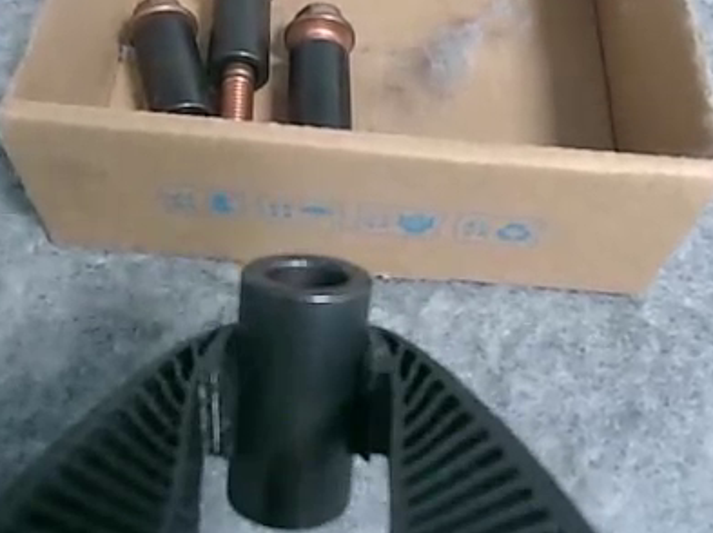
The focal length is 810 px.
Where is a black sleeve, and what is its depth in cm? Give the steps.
Position in the image: (298, 358)
Edges: (273, 526), (309, 254)
Apparent size = √((309 − 273)² + (526 − 254)²) = 274 px
Physical size ≈ 4.0 cm
Depth = focal length × physical size / apparent size = 810 × 4.0 / 274 = 11.8 cm
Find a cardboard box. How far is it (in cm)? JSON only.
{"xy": [358, 220], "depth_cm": 18.6}
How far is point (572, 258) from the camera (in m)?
0.193
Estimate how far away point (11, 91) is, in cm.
17.4
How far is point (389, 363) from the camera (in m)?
0.118
